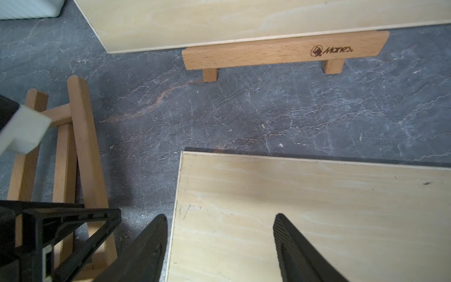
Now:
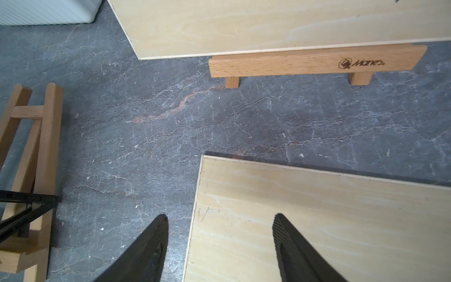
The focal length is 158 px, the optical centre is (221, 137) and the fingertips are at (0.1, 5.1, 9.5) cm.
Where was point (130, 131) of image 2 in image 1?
[104, 131]
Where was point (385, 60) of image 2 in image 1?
[352, 47]
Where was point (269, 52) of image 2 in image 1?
[243, 42]
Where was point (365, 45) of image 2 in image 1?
[334, 33]
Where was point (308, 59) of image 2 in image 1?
[281, 47]
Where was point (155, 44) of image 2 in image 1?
[124, 36]
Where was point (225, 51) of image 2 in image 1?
[199, 42]
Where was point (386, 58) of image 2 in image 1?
[354, 45]
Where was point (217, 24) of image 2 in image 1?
[188, 12]
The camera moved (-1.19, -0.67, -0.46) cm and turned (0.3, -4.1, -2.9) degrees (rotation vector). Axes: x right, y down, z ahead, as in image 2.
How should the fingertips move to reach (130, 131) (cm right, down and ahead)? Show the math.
In image 1: (104, 131)
Lens distortion: small
Without the rotation = (104, 131) rotated by (-0.3, 4.1, 2.9) degrees = (121, 127)
Shift in x = 121 - 130 = -9 px, too small to triangulate
Estimated depth ~ 27.0 cm
Right of the camera = (x - centre x) * depth / focal length = (130 - 221) * 27.0 / 158 = -15.6 cm
Down from the camera = (y - centre y) * depth / focal length = (131 - 137) * 27.0 / 158 = -1.0 cm
From the fingertips = (right, down, depth) - fingertips = (-15.6, -1.0, 27.0) - (0.1, 5.1, 9.5) = (-15.7, -6.1, 17.5) cm
Between the fingers? no
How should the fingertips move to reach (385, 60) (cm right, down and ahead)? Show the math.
In image 1: (352, 47)
Lens distortion: small
Without the rotation = (352, 47) rotated by (-0.3, 4.1, 2.9) degrees = (377, 50)
Shift in y = 50 - 60 = -10 px
Pixels from centre = 50 - 137 = -87 px
Depth = (focal length * move down - pixels from centre * move ahead) / shift = (158 * (-0.67) - (-87) * (-0.46)) / (-10) = (-105.86 - 40.02) / (-10) = -145.88 / (-10) = 14.6 cm
Right of the camera ~ 15.2 cm
Down from the camera ~ -6.6 cm
From the fingertips = (right, down, depth) - fingertips = (15.2, -6.6, 14.6) - (0.1, 5.1, 9.5) = (15.1, -11.7, 5.1) cm
Between the fingers? no
